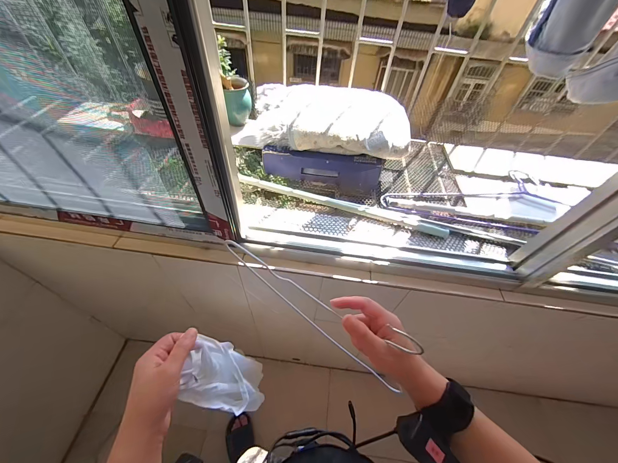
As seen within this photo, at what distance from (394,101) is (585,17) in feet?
1.322

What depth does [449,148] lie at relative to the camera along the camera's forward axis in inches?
37.89

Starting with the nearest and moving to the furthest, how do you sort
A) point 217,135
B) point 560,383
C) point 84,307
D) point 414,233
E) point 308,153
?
point 217,135 → point 414,233 → point 308,153 → point 84,307 → point 560,383

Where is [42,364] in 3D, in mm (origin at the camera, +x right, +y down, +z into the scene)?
(-885, 442, 866)

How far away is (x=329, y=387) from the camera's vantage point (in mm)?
1174

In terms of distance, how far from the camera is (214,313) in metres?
1.208

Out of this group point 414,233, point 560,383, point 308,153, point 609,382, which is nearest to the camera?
point 414,233

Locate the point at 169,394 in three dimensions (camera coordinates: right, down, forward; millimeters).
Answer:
(-155, 182, 290)

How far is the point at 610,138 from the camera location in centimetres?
88.4

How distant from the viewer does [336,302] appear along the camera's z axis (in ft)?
1.069

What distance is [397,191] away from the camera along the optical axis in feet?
2.698

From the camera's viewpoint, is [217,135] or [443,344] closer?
[217,135]

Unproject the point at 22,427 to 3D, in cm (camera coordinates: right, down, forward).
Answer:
(-90.3, 61.8, 82.2)

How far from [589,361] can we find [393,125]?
161.3 cm

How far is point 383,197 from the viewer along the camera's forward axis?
0.780m

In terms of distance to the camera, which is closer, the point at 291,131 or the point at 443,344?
the point at 291,131

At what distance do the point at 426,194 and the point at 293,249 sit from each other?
480 mm

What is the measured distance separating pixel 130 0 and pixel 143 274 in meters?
1.063

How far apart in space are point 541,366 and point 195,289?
1925 millimetres

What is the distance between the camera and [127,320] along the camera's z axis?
110.9cm

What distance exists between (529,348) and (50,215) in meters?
2.172

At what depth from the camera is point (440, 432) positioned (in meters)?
0.283

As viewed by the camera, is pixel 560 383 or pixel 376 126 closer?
pixel 376 126
